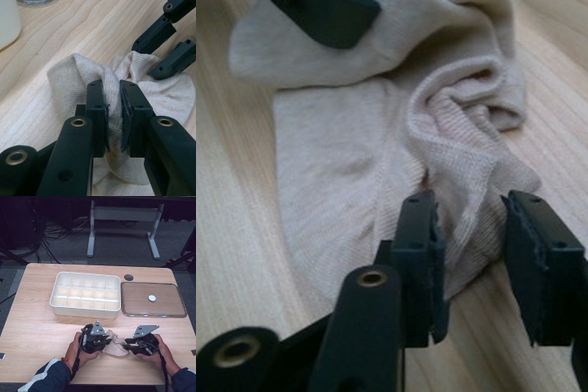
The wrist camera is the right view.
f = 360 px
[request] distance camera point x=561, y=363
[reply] Approximately 9.3 centimetres.
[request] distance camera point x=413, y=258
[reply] Approximately 6.6 centimetres.
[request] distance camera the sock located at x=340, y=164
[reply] Approximately 11.5 centimetres.
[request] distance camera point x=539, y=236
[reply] Approximately 6.7 centimetres.
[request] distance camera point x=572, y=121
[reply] Approximately 12.4 centimetres.
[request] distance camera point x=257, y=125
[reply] Approximately 14.6 centimetres.
